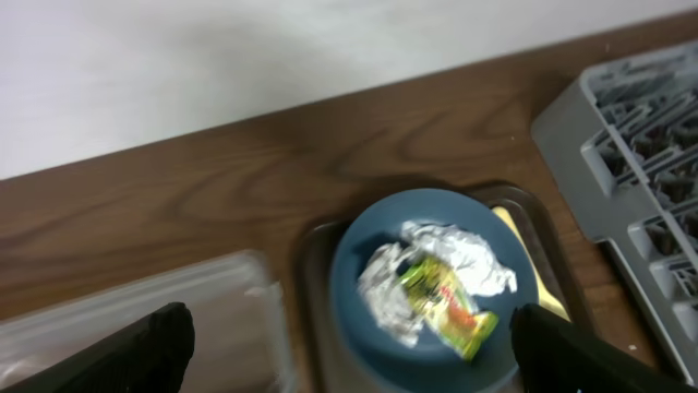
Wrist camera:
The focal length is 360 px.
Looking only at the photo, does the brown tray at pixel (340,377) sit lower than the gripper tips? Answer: Yes
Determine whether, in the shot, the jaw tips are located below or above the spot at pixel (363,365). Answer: Above
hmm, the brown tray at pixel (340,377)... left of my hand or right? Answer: Left
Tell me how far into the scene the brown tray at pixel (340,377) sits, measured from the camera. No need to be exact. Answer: Roughly 0.36 metres
